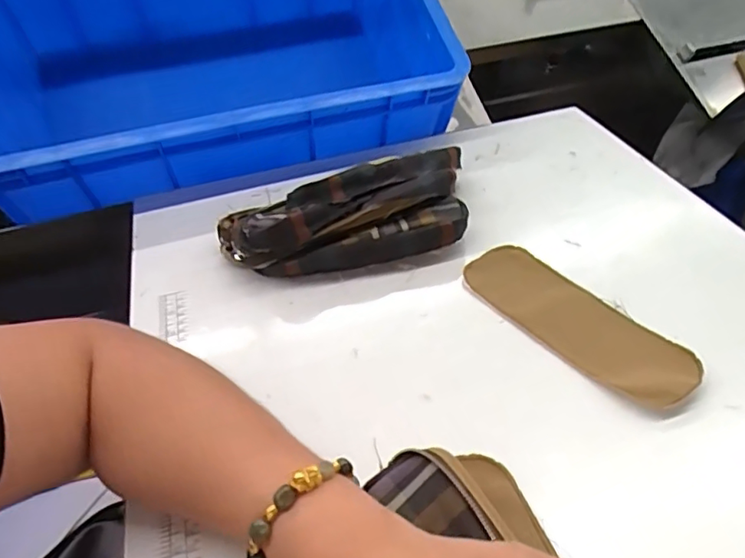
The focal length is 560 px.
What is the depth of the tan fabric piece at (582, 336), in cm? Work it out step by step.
Opposite edges: (470, 261), (689, 395)
Physical size: about 20.3 cm
Size in pixels = sqrt((689 - 470)^2 + (395 - 261)^2) = 257 px
Depth = focal length * physical size / size in pixels = 560 * 20.3 / 257 = 44.2 cm
